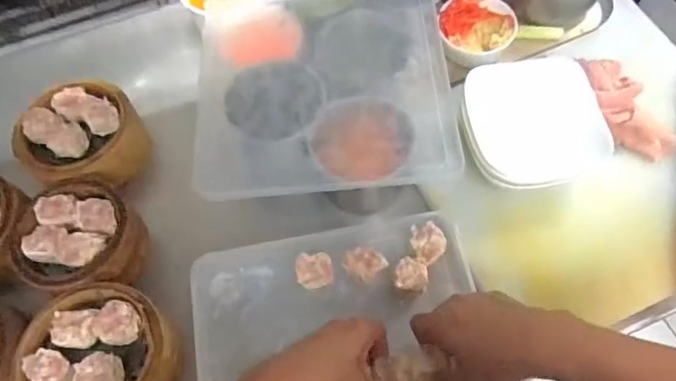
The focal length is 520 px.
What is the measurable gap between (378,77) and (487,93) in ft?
0.418

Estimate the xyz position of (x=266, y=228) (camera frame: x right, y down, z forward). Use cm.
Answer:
(-10.5, 5.6, 76.8)

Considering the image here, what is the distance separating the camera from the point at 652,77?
65.4cm

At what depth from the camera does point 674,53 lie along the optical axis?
2.246 feet

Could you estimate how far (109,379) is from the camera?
19.75 inches

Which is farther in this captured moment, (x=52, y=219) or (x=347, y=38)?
(x=347, y=38)

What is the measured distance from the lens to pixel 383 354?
0.521 metres

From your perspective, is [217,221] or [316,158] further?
[217,221]

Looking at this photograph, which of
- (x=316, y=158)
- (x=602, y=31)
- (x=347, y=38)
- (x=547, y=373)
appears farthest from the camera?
(x=602, y=31)

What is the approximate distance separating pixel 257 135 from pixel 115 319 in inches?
9.67

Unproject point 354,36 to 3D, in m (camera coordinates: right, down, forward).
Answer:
(0.020, -0.190, 0.650)

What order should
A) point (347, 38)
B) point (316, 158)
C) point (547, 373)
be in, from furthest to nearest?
point (347, 38)
point (316, 158)
point (547, 373)

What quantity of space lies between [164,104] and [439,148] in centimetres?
39.2

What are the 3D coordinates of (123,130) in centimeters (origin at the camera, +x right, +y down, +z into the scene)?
(-26.6, -7.4, 65.4)

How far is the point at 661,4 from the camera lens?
4.287 feet

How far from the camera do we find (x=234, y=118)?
0.609 metres

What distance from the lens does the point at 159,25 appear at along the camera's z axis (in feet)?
2.473

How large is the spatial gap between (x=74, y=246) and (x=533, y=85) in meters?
0.542

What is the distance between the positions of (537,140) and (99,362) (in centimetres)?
52.2

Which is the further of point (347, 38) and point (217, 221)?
point (217, 221)

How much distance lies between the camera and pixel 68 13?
179.2cm

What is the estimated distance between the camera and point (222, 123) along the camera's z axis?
1.988 feet

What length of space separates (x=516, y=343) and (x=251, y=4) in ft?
1.692
